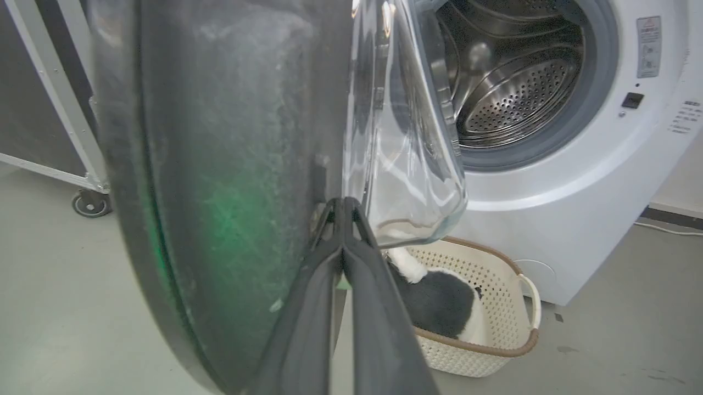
- the point at (410, 297) distance from viewpoint: 0.52 meters
- spatial distance the point at (117, 319) to the point at (143, 379): 0.17 meters
- greater camera distance (the point at (117, 319), the point at (524, 278)): the point at (117, 319)
- the point at (410, 297) ↔ the point at (528, 285) distance: 0.21 meters
